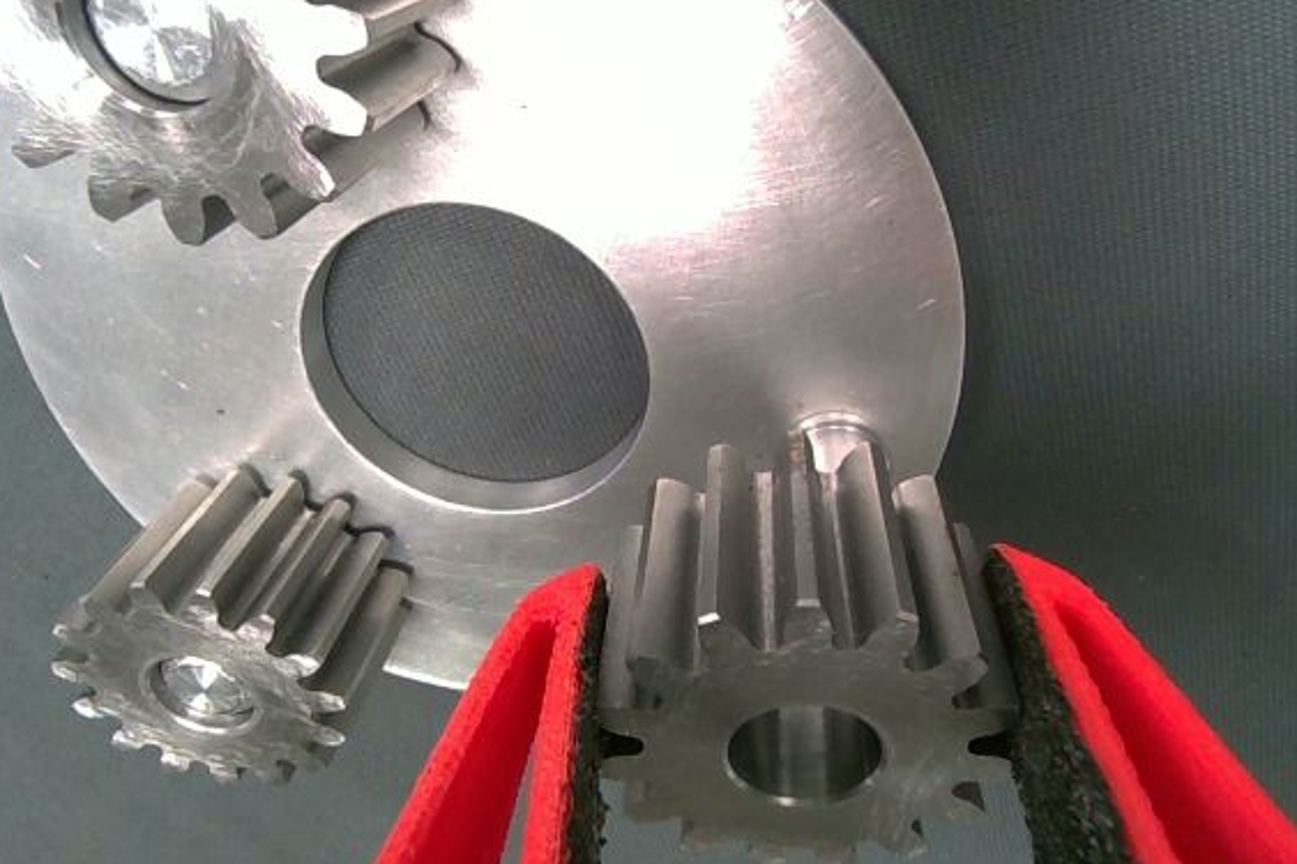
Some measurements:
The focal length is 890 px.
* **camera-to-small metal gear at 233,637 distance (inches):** 5
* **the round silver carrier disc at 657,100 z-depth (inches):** 4
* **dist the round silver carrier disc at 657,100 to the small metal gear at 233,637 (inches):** 3
